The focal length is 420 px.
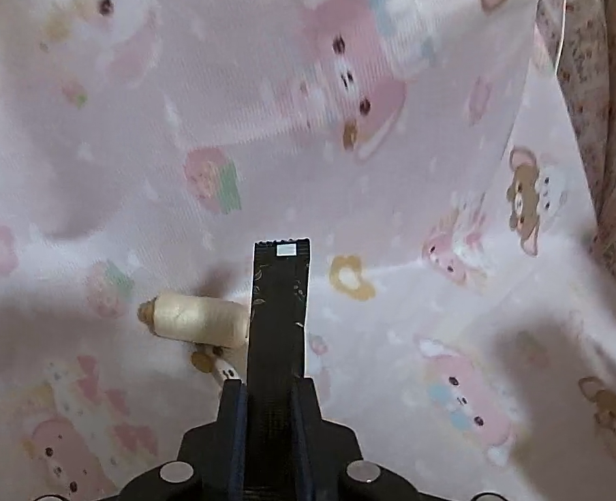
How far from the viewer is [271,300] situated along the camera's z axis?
146mm

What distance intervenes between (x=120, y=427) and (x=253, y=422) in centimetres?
9.3

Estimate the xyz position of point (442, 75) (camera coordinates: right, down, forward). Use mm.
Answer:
(65, -84, 181)

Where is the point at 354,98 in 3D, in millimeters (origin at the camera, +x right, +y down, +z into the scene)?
(21, -66, 175)

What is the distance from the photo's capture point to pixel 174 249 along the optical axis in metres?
0.202

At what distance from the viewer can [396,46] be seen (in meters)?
0.164

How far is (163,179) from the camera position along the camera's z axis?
0.596 feet

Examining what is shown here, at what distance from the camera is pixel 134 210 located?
187 millimetres

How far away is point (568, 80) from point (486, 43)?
0.300m

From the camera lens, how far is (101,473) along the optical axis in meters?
0.150

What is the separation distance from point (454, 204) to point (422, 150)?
0.059m

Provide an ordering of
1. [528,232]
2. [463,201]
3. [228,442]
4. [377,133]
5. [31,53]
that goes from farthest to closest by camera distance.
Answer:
[528,232] > [463,201] > [377,133] > [31,53] > [228,442]

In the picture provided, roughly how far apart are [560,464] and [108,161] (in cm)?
28.7

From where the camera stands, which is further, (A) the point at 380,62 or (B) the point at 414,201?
(B) the point at 414,201

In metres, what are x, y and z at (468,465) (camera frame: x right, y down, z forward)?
(0.086, 0.108, 0.184)

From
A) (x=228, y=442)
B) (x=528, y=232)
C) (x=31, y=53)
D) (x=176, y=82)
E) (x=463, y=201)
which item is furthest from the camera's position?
(x=528, y=232)

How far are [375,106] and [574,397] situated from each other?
0.718ft

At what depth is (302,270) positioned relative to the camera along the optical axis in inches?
6.07

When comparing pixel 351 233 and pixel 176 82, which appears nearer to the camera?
pixel 176 82

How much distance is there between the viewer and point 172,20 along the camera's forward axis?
0.466 feet

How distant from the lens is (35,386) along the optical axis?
0.559 ft

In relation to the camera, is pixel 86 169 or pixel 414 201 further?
pixel 414 201
